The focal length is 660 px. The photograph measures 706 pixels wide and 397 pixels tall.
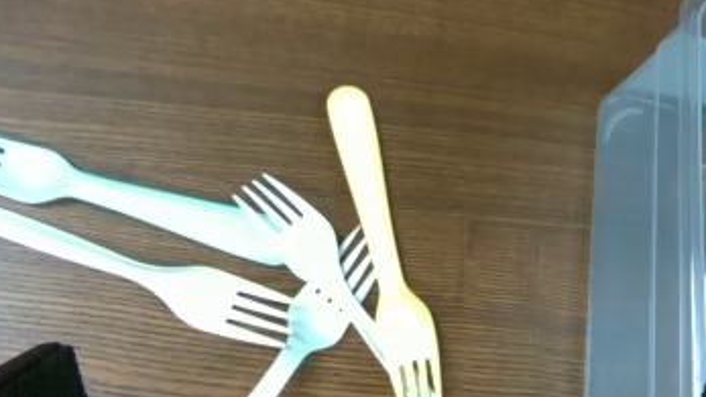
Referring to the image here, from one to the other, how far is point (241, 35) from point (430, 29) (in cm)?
10.2

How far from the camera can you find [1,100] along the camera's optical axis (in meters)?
0.314

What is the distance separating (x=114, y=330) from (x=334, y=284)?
9.6cm

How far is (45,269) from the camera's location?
0.978 ft

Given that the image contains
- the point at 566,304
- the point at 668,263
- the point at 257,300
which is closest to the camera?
the point at 668,263

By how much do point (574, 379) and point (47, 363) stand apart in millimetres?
279

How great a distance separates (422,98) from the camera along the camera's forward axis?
346mm

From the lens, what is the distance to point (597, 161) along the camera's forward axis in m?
0.349

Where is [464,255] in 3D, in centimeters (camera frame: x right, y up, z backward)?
(5.6, -2.8, -32.7)

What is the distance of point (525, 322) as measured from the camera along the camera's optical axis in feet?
1.060

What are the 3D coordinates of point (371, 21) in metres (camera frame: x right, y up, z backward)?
(0.010, 0.097, -0.353)

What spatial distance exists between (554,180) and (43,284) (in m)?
0.248

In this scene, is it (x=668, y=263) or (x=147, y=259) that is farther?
(x=147, y=259)

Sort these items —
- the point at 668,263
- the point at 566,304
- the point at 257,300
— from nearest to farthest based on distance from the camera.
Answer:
the point at 668,263
the point at 257,300
the point at 566,304

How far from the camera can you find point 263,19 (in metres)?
0.344

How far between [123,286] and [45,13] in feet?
0.464

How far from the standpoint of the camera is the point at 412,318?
0.302m

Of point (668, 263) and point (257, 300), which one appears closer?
point (668, 263)

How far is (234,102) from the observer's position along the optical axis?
33.0cm

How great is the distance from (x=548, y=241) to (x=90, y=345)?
219 mm

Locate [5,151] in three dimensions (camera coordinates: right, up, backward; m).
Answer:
(-0.155, 0.022, -0.304)

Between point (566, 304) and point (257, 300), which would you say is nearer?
point (257, 300)

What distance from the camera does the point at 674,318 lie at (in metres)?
0.247
